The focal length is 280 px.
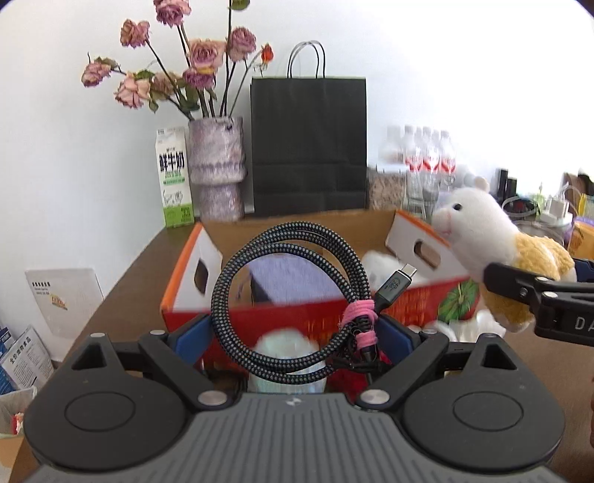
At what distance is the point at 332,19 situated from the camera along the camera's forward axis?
1.745 ft

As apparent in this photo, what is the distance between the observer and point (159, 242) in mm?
534

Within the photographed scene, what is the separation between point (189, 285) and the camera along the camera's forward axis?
277 millimetres

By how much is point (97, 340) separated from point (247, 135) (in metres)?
0.615

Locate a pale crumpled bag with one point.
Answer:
(286, 349)

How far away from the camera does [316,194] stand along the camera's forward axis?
611 millimetres

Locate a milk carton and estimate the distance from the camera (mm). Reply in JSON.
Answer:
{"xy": [172, 178], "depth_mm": 581}

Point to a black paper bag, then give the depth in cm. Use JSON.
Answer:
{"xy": [309, 144], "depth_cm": 57.2}

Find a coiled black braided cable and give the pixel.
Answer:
[266, 360]

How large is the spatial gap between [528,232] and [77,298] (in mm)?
1462

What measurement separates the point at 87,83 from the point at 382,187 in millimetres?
710

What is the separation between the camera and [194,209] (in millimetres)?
649

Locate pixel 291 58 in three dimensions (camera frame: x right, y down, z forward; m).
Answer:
(-0.008, -0.462, 0.561)

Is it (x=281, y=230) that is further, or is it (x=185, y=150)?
(x=185, y=150)

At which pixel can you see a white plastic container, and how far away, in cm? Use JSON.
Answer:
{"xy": [375, 260], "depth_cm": 31.4}

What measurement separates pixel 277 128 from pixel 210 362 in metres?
0.486

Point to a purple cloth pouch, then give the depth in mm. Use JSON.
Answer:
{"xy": [290, 279], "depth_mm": 319}

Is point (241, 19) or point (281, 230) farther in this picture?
point (241, 19)

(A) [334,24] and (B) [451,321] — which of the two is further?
(A) [334,24]

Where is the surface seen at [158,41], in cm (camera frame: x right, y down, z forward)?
(-35.5, -54.1, 50.7)

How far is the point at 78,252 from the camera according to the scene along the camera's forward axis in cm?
71.7

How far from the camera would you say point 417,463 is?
0.119ft

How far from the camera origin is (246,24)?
52.2cm
